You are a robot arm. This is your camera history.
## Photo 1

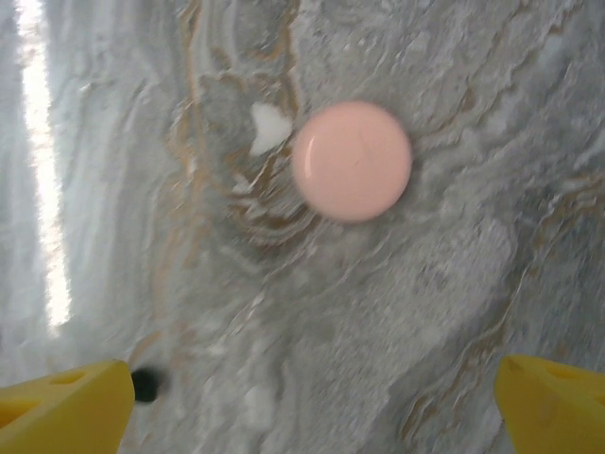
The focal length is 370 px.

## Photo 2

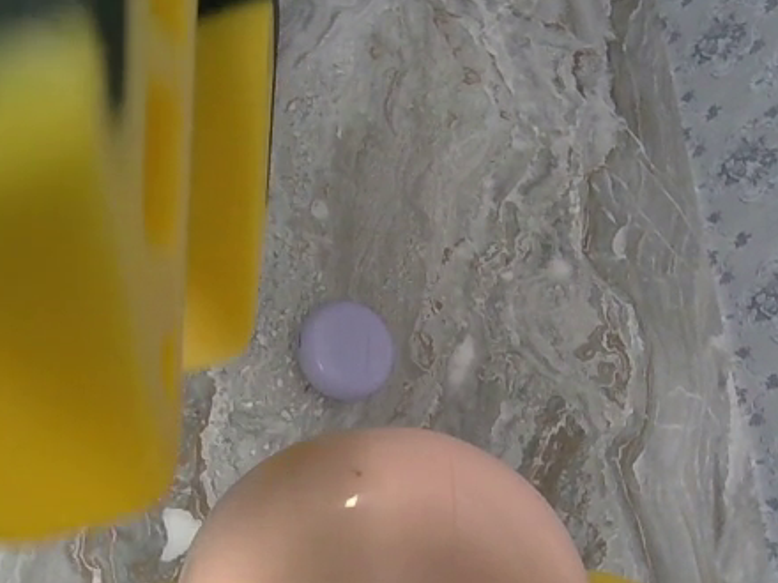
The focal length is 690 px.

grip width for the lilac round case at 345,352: 48mm
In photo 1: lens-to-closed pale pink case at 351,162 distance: 146mm
